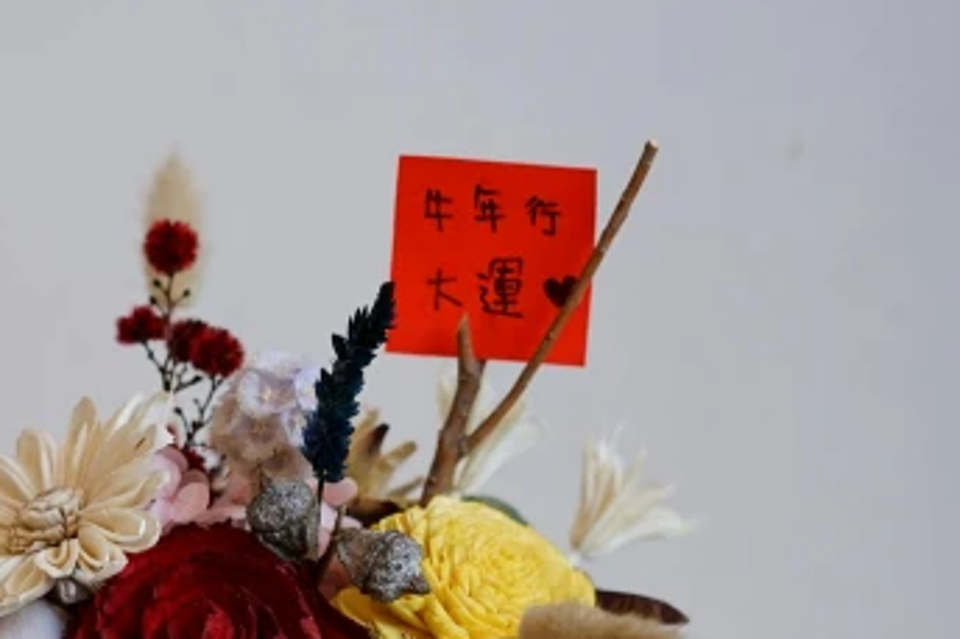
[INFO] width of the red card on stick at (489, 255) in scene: 48 millimeters
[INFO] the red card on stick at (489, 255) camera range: 545 millimeters
